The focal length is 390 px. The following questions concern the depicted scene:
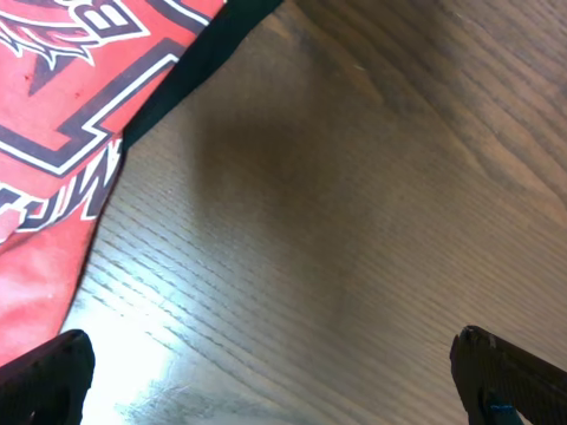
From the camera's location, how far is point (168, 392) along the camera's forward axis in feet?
0.700

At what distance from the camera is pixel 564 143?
0.793ft

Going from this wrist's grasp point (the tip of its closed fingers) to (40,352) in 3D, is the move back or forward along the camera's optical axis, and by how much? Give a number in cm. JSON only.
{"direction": "back", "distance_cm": 1.9}

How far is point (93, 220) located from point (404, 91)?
0.604 feet

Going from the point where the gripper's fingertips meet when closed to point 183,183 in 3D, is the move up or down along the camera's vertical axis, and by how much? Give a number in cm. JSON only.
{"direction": "up", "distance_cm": 5.0}

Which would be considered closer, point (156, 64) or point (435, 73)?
point (156, 64)

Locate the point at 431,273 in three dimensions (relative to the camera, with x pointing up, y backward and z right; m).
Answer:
(-0.037, -0.234, 0.089)

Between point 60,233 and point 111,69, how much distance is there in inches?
3.25

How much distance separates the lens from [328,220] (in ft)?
0.726

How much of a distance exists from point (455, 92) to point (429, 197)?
0.064 m

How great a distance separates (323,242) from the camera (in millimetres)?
222

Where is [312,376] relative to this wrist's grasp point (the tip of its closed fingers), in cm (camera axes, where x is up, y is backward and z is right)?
(-6.3, -13.1, 2.1)

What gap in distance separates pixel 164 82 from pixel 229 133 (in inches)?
1.65

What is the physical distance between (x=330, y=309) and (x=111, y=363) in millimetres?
126

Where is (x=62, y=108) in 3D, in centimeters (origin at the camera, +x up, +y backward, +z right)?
(4.8, -17.4, -10.3)

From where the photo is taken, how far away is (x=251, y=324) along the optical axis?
218 mm

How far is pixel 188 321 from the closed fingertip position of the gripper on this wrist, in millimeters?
130

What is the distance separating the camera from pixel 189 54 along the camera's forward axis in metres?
0.194

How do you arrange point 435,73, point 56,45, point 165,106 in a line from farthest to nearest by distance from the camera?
point 435,73
point 165,106
point 56,45

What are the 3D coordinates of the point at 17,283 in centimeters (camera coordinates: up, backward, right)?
(-3.4, -17.9, -12.8)

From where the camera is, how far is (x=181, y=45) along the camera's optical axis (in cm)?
18.9

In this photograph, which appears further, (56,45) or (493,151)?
(493,151)

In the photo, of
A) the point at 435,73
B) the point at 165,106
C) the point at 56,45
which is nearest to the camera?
the point at 56,45

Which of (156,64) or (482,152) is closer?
(156,64)

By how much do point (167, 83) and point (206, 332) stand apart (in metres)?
0.136

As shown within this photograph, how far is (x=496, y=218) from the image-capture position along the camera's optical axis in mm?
238

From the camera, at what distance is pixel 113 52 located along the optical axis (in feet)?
0.585
